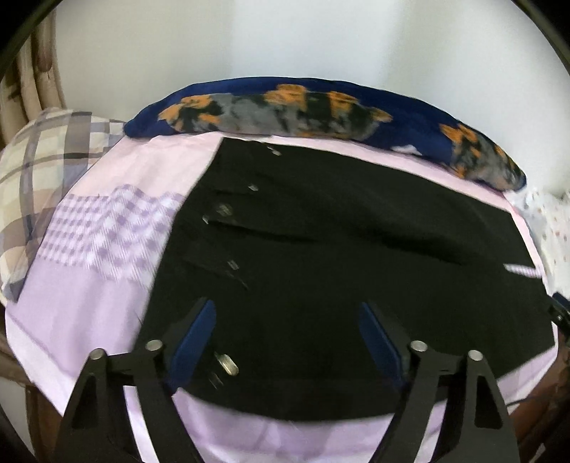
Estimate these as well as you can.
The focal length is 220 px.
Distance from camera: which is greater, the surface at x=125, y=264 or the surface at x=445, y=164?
The surface at x=445, y=164.

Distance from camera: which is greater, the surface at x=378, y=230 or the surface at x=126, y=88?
The surface at x=126, y=88.

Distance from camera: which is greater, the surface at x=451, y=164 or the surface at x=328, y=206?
The surface at x=451, y=164.

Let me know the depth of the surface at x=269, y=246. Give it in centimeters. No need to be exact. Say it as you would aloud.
Twenty-two centimetres.

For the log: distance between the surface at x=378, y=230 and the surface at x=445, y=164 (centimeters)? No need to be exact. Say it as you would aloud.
Thirty-seven centimetres.

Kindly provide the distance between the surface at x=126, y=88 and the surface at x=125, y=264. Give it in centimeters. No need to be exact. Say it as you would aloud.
Fifty-eight centimetres.

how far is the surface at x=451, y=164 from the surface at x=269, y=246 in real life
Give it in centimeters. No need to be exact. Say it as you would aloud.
Fifty centimetres.

